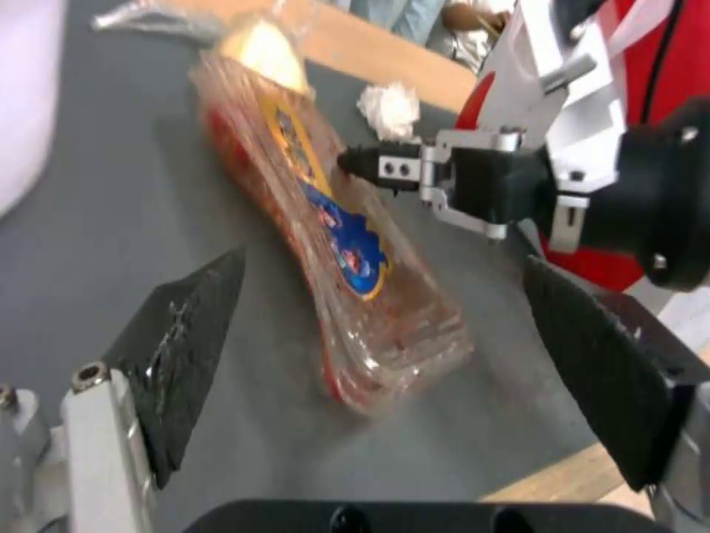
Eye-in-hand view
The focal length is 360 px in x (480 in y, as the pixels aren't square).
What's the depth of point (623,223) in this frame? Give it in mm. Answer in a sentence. Along the camera's viewing axis, point (623,223) is 160 millimetres out.
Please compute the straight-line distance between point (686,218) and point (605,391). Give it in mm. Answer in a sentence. The real-world distance between point (686,218) and point (605,391) is approximately 99 millimetres.
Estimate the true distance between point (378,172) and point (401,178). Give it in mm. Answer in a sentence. Measured in 3D, the distance from point (378,172) to point (401,178) is 14 millimetres.
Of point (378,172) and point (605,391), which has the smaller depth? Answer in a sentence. Comparing point (378,172) with point (605,391), the nearer to the camera is point (605,391).
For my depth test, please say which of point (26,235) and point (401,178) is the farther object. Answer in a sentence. Of the pair point (26,235) and point (401,178), the one farther out is point (401,178).
